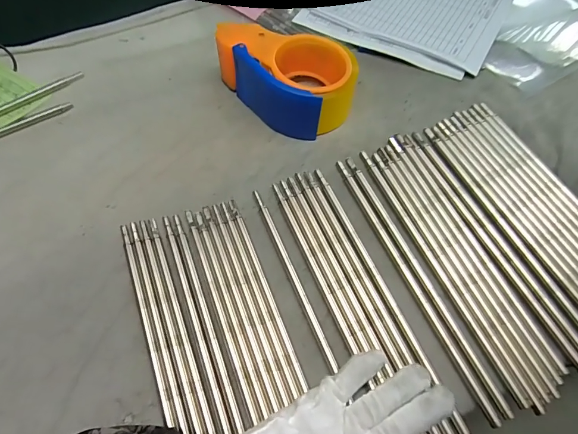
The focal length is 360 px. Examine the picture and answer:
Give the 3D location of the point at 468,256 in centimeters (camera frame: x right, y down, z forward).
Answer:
(15.1, 3.3, 30.4)

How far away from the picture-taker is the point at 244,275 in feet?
0.975

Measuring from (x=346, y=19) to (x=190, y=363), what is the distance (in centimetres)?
42.2

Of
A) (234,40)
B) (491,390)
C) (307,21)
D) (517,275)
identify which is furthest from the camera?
(307,21)

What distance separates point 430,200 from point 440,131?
0.086 m

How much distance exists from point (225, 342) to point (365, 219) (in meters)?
0.156

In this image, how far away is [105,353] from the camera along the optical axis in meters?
0.275

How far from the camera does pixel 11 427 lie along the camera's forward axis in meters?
0.254

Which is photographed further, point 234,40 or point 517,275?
point 234,40

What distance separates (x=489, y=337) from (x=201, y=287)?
0.226 metres

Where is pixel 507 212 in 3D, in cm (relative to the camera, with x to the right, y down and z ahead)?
(19.5, -0.4, 32.3)

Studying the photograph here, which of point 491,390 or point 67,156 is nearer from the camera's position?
point 491,390

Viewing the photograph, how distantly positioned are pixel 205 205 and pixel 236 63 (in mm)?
147

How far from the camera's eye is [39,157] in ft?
1.179

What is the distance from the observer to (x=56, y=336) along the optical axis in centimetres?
28.2

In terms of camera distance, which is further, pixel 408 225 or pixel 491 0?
pixel 491 0

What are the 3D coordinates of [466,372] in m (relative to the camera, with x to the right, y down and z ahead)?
(0.128, 0.112, 0.261)

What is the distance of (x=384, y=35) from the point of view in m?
0.434

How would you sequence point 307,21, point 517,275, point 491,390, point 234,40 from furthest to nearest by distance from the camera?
point 307,21, point 234,40, point 517,275, point 491,390

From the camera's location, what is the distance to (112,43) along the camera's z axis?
0.439 metres

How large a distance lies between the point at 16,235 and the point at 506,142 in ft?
1.534

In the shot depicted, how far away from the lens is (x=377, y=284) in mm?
291

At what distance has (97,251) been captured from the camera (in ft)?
1.019
